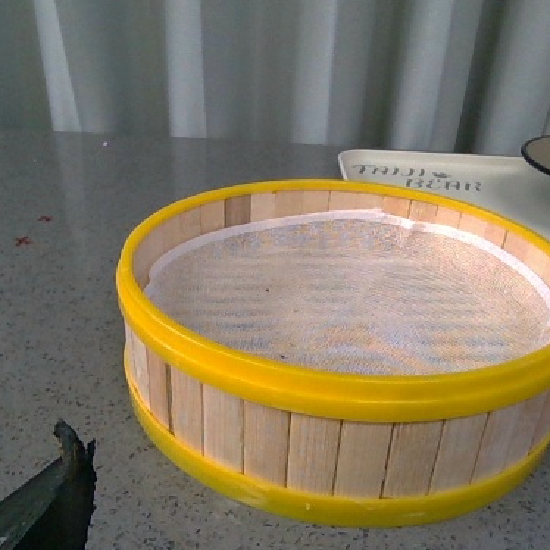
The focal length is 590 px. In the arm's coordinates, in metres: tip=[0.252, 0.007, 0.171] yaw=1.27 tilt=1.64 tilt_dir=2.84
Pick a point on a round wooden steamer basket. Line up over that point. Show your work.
Round wooden steamer basket: at (315, 446)
Where the gripper would land: below the picture
Gap right in the picture ≈ 0.005 m
Gap up in the picture ≈ 0.085 m
Picture right, in the arm's axes = (cos(yaw), sin(yaw)) = (cos(1.27), sin(1.27)) = (0.296, 0.955)
Picture up, in the arm's axes = (-sin(yaw), cos(yaw)) = (-0.955, 0.296)
Move = gap right × picture right + gap up × picture up = 0.005 × (0.296, 0.955) + 0.085 × (-0.955, 0.296) = (-0.080, 0.030) m
New position = tip + move = (0.252, 0.007) + (-0.080, 0.030) = (0.172, 0.037) m
Length of the move = √((-0.080)² + 0.030²) = 0.085 m
Lined up before moving (within 0.02 m)? 0.085 ≥ 0.02, so no
